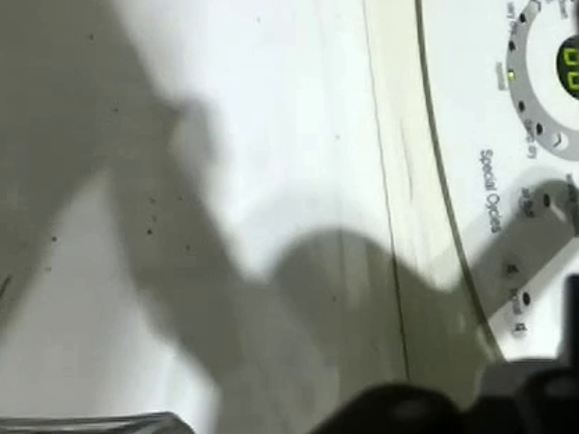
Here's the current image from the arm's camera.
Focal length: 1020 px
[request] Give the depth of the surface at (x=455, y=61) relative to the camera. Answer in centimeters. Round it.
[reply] 50 centimeters
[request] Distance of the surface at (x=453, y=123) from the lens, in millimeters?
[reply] 501 millimeters
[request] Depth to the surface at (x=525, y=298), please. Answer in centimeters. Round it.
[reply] 48 centimeters
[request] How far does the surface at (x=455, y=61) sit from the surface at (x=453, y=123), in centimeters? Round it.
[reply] 3 centimeters
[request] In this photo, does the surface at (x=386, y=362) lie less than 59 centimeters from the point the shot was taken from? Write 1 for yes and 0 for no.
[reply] 1
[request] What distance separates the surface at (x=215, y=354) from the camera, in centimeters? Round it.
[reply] 36 centimeters
